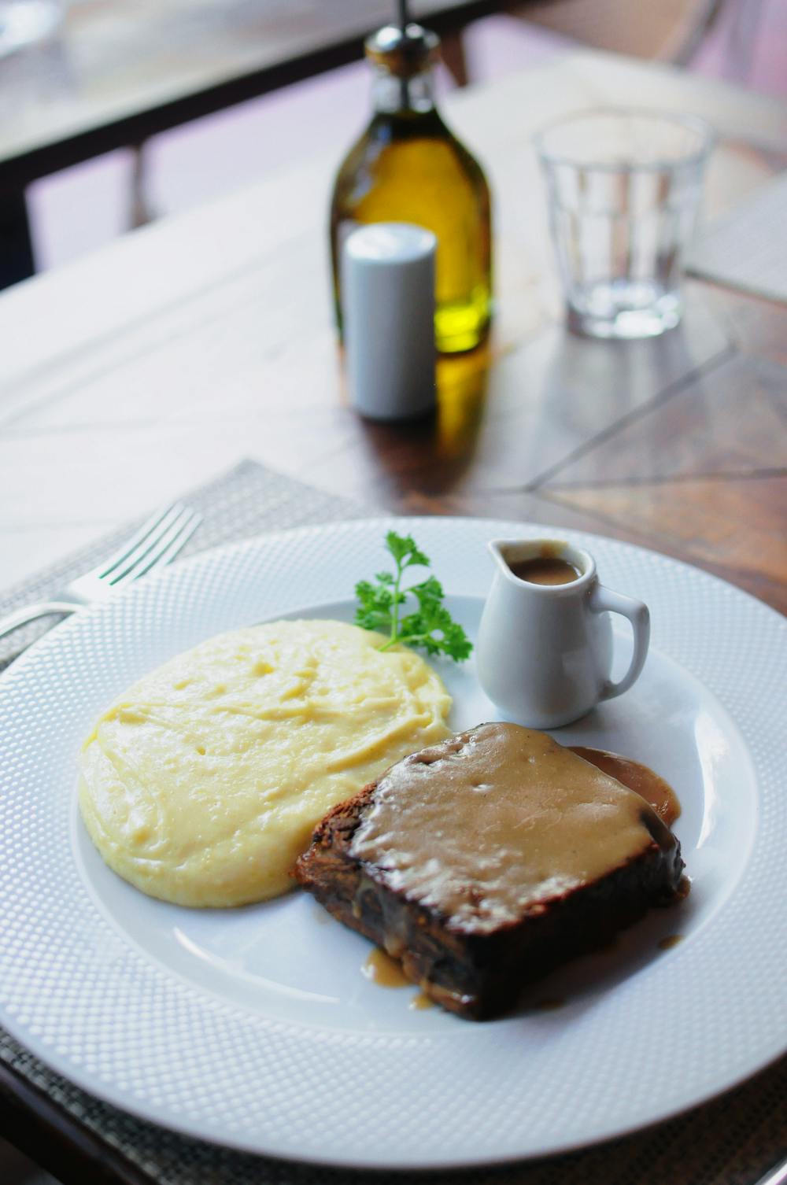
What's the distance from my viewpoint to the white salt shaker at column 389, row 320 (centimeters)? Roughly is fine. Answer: Roughly 83 centimeters.
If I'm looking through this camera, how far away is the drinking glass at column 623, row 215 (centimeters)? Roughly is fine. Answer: 89 centimeters.
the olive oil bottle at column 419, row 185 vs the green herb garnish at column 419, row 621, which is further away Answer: That's the olive oil bottle.
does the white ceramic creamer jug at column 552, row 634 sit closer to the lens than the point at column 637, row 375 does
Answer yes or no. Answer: Yes
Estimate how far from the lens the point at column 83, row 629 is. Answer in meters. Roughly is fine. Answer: I'd estimate 0.71 meters.
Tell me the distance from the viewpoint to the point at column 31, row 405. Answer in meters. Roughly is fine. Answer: That's 0.86 meters.
